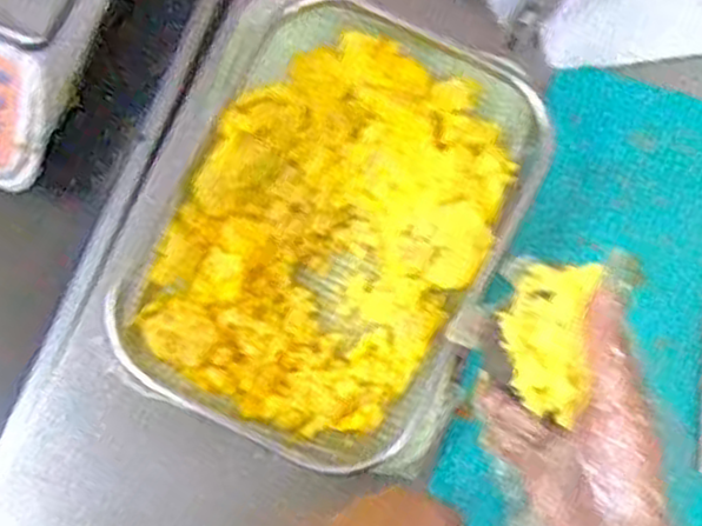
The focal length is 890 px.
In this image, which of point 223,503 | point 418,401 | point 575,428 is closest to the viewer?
point 575,428

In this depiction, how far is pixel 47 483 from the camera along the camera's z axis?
2.015ft

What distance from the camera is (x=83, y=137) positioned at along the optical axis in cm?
66.5

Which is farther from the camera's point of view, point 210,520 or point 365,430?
point 210,520

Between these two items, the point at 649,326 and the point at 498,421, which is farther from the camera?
the point at 649,326

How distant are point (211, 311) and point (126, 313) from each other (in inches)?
2.14

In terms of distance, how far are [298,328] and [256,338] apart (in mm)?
30

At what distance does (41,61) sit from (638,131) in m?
0.42

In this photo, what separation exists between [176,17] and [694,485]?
50.0 cm

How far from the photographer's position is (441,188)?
0.60 meters

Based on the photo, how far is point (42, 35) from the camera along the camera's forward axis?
586mm

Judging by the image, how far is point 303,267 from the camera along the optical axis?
610 mm

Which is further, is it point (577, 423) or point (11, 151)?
point (11, 151)

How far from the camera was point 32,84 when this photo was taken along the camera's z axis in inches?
23.58

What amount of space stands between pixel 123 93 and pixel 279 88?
13.2 centimetres

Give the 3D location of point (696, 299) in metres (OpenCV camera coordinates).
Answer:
(0.237, 0.025, 0.603)

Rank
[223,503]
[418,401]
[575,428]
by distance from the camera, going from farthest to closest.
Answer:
1. [223,503]
2. [418,401]
3. [575,428]

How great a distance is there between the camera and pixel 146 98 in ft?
2.23

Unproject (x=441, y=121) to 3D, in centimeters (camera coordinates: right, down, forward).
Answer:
(6.1, -9.5, 60.3)

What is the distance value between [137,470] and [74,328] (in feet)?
0.36

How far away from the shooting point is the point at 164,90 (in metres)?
0.69

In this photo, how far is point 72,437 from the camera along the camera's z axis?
62.1 centimetres

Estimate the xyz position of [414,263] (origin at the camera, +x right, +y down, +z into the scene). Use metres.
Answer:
(0.043, 0.000, 0.605)
